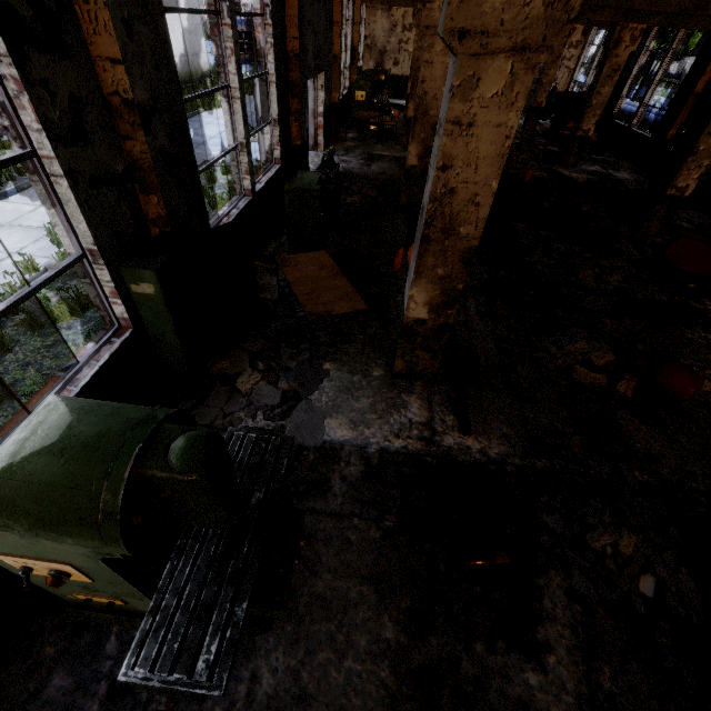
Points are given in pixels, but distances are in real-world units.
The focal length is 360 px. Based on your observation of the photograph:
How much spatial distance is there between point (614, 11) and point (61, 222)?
15558 millimetres

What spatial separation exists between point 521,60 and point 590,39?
24948 millimetres

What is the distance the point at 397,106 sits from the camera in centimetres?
1962

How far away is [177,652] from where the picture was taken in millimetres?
1810

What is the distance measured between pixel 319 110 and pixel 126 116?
34.5 feet

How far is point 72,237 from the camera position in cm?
290

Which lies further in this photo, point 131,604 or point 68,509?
point 131,604

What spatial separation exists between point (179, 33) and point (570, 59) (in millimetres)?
21734

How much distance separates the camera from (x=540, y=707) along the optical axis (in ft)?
8.29

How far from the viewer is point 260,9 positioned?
19.9 feet

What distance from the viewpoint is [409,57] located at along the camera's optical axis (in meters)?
20.6

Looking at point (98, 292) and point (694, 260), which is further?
point (694, 260)

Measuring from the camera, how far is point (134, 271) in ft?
10.2

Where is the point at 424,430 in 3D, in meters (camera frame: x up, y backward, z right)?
(-0.88, -4.18, 0.82)

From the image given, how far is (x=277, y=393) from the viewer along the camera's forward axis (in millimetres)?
4398

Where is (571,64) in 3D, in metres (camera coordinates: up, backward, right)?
(16.39, -20.06, 12.19)

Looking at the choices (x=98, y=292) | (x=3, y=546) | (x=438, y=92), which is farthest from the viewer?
(x=438, y=92)

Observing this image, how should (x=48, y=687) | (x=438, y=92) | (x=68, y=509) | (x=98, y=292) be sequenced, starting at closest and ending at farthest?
(x=68, y=509), (x=48, y=687), (x=98, y=292), (x=438, y=92)

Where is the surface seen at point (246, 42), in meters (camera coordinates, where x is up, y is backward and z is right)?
(25.14, -28.58, -8.80)

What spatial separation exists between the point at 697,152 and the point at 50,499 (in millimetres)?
11683

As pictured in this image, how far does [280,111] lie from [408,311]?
5.96 metres

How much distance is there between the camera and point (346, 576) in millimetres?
3029

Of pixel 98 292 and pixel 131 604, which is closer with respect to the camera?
pixel 131 604
